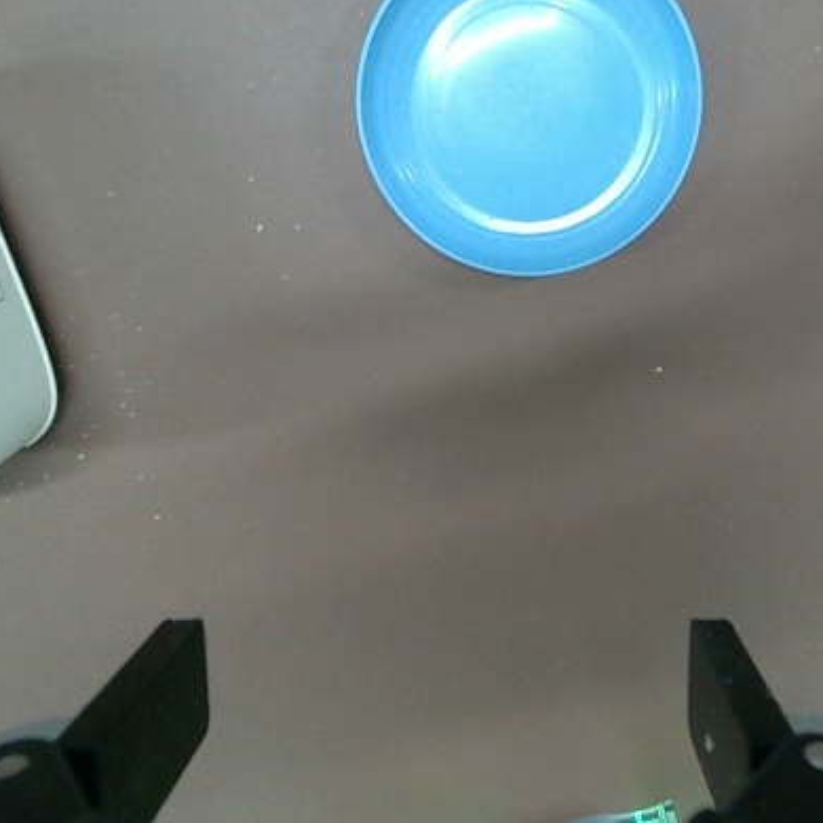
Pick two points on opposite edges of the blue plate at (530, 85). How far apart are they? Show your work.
True size ≈ 19.9 cm
Edge pixels: (357, 98), (701, 98)
Size in pixels = 701 - 357 = 344 px
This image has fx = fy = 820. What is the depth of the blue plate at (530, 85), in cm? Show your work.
Distance from the camera = focal length × true size / size in pixels = 820 × 19.9 / 344 = 47.4 cm
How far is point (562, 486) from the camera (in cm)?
56.0
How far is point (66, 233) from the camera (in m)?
0.500
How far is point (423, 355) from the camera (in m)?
0.531
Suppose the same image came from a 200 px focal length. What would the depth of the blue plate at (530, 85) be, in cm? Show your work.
Distance from the camera = focal length × true size / size in pixels = 200 × 19.9 / 344 = 11.6 cm
